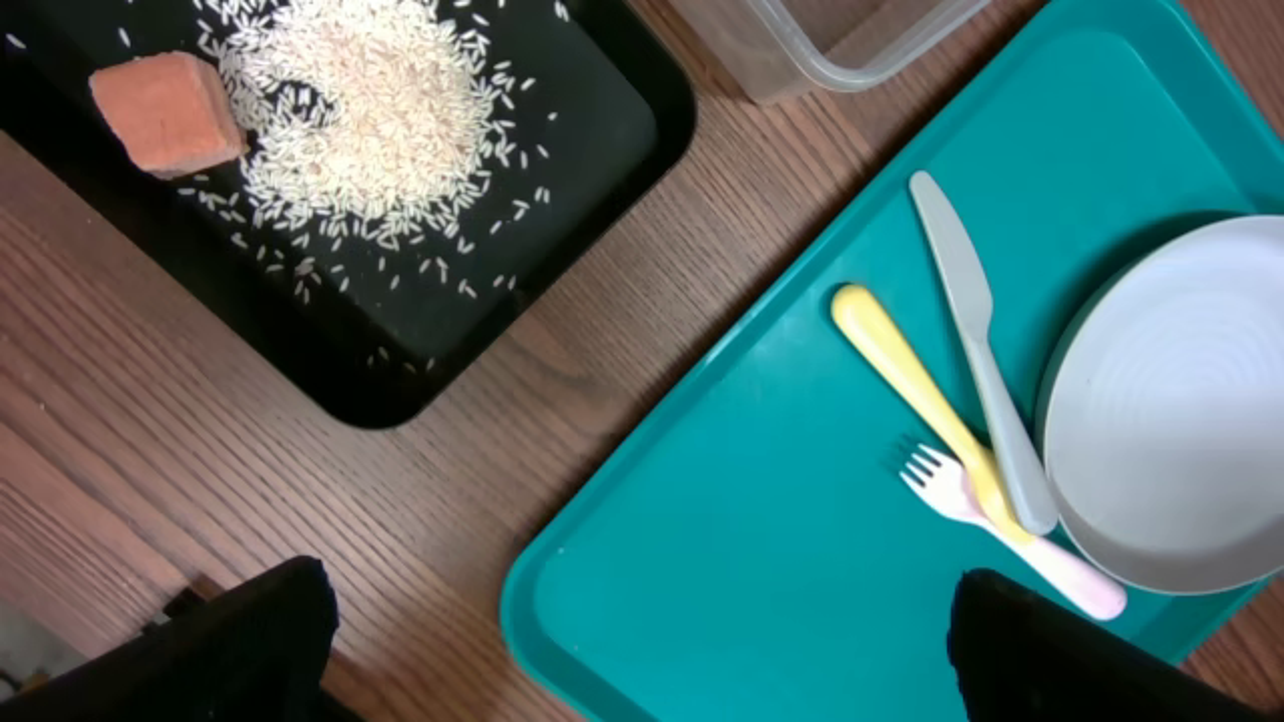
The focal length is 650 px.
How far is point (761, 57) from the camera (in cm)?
23.3
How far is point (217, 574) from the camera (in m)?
0.299
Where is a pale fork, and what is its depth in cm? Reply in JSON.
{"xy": [933, 474], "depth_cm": 31.2}
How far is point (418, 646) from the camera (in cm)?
31.6
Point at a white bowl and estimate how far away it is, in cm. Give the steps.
Position in the image: (1160, 438)
Opposite edges: (1162, 247), (1162, 590)
Size in the image = 590 - 247 = 343 px
Actual size ≈ 17.2 cm
Depth = focal length · actual size / size in the image = 650 · 17.2 / 343 = 32.6 cm
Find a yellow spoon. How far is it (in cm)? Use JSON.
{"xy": [863, 319], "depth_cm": 29.1}
